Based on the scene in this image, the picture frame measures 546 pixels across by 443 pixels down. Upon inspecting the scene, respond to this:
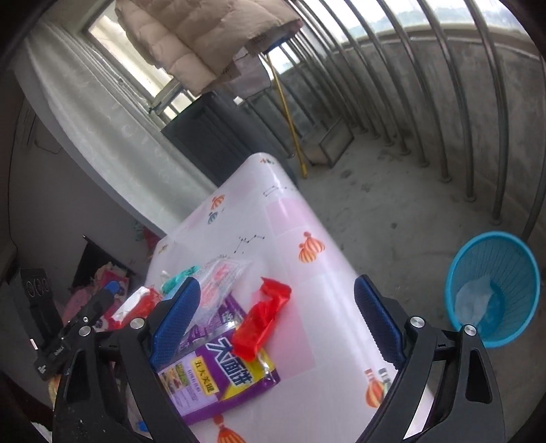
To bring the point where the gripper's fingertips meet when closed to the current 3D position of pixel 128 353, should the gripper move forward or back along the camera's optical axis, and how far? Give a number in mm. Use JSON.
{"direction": "back", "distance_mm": 84}

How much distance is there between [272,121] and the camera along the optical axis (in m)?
1.502

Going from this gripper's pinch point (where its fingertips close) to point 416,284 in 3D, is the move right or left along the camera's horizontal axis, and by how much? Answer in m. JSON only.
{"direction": "right", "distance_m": 0.444}

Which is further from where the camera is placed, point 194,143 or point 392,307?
point 194,143

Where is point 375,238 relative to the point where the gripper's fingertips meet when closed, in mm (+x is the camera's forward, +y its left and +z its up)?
(626, -378, -13)

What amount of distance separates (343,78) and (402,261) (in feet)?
3.229

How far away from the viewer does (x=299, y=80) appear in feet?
4.355

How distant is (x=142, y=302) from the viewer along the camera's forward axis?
0.729 ft

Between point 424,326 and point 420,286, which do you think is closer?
point 424,326

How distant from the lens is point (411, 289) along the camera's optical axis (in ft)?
1.813

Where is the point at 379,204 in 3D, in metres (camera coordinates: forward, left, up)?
(0.838, -0.441, 0.090)

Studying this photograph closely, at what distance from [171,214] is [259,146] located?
0.580 metres

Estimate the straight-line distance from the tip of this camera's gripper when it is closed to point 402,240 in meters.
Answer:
0.710

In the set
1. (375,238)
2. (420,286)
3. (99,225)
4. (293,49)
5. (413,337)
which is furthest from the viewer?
(99,225)

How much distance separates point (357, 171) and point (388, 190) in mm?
254

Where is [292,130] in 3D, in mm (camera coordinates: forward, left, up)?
(1238, -95, 603)

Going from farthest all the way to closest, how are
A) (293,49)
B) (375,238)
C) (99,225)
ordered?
(99,225)
(293,49)
(375,238)

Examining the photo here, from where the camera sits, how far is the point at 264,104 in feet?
4.617

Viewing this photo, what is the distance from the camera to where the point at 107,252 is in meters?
1.903

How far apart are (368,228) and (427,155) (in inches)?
18.65

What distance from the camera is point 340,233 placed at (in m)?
0.883

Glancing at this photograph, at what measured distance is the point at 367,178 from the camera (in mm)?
979

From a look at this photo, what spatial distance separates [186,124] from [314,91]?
1.035m

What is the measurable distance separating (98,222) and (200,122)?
1.825 meters

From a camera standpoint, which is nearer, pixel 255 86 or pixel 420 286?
pixel 420 286

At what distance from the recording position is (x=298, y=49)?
106.6 centimetres

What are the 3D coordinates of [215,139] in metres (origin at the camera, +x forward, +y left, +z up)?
(0.956, 0.312, 0.430)
